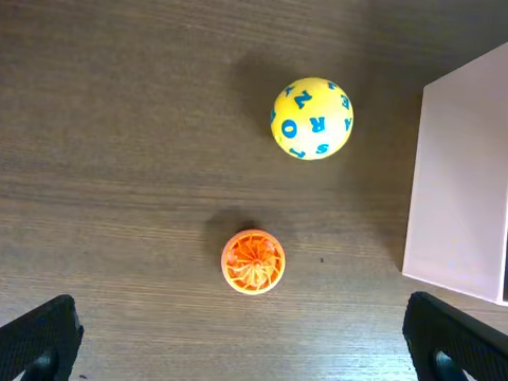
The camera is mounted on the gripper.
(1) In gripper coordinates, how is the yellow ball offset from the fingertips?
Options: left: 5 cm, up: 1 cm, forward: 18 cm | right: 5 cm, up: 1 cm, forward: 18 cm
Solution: right: 5 cm, up: 1 cm, forward: 18 cm
